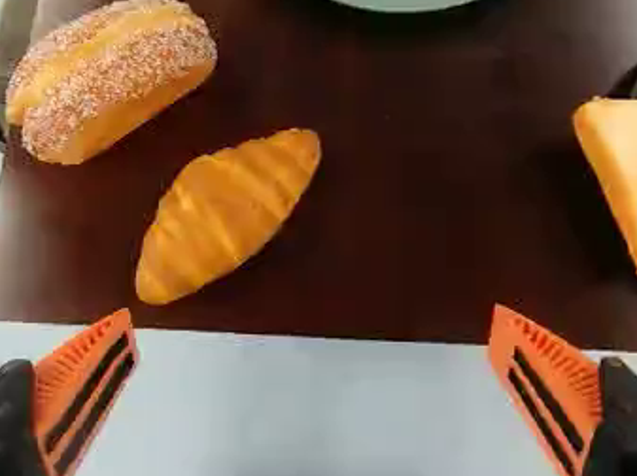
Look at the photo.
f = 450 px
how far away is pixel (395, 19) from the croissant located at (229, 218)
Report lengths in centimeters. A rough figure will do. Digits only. 20
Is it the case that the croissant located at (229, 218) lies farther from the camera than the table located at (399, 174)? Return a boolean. False
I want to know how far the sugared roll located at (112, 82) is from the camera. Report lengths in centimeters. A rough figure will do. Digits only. 26
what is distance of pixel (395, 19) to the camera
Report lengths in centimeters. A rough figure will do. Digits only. 32
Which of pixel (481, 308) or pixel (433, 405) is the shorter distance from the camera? pixel (481, 308)
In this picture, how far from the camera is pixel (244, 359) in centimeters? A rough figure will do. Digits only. 98
